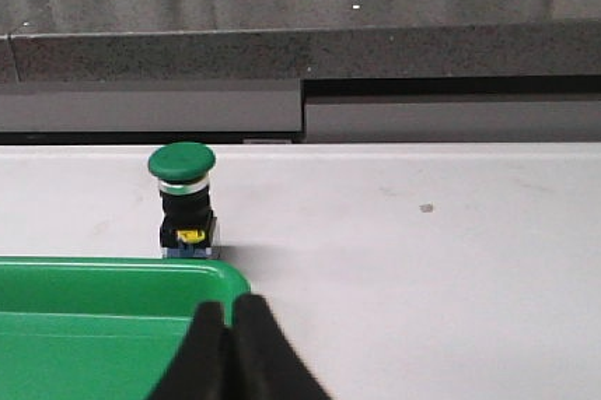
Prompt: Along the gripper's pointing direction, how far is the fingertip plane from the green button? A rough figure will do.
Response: Approximately 26 centimetres

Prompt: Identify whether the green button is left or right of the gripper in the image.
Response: Left

